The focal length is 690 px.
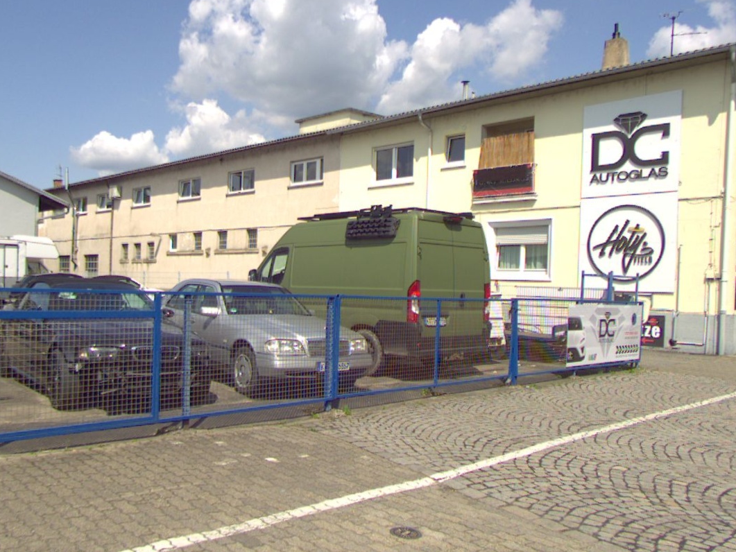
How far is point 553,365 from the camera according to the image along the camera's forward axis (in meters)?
13.7

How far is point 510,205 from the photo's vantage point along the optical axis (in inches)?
875

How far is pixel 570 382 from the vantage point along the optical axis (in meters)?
11.2

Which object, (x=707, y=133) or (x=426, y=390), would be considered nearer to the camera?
(x=426, y=390)

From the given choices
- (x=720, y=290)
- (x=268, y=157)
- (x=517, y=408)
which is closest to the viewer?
(x=517, y=408)

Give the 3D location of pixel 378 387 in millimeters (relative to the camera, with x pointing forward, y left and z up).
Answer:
(9254, -111, -1434)

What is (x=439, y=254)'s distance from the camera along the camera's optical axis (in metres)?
10.8

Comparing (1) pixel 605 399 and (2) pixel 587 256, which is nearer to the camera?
(1) pixel 605 399

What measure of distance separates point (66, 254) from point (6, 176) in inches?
466

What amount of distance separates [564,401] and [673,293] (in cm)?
1131

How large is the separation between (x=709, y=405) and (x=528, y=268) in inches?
485

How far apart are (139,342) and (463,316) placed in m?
6.41

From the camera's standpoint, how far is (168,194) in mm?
34907

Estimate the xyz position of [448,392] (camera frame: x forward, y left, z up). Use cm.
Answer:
(942, -104, -151)

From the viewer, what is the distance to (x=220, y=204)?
105ft

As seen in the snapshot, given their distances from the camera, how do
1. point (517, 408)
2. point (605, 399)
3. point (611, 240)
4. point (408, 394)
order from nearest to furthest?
point (517, 408) → point (408, 394) → point (605, 399) → point (611, 240)

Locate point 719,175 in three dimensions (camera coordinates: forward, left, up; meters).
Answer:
(18.63, -8.50, 2.37)

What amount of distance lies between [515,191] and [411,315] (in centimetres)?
1415

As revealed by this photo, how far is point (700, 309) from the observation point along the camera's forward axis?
1879 centimetres

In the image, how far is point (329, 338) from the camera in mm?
7648

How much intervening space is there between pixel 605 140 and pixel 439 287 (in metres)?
11.6

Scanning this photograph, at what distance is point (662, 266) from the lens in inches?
762
